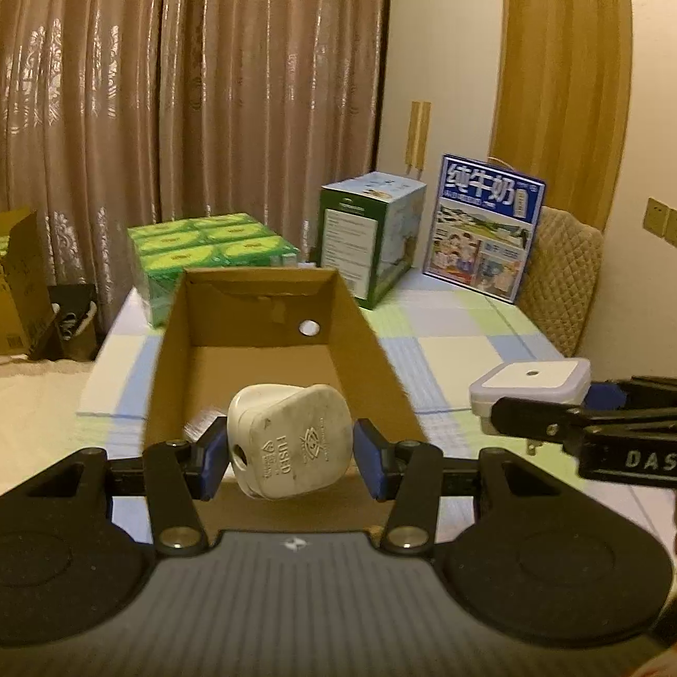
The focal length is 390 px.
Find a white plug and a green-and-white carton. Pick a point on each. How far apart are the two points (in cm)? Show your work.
White plug: at (288, 440), depth: about 13.4 cm
Green-and-white carton: at (373, 235), depth: about 62.9 cm
Offset across the image: about 23.9 cm
Depth offset = 62.9 - 13.4 = 49.5 cm
Distance = sqrt(offset across the image^2 + depth offset^2) = sqrt(23.9^2 + 49.5^2) = 55.0 cm
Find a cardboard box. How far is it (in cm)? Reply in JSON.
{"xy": [367, 365], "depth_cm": 41.1}
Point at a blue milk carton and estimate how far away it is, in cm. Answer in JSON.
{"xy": [485, 227], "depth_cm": 72.4}
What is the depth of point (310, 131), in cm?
139.0
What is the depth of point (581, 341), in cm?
100.7
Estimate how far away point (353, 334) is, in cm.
46.1
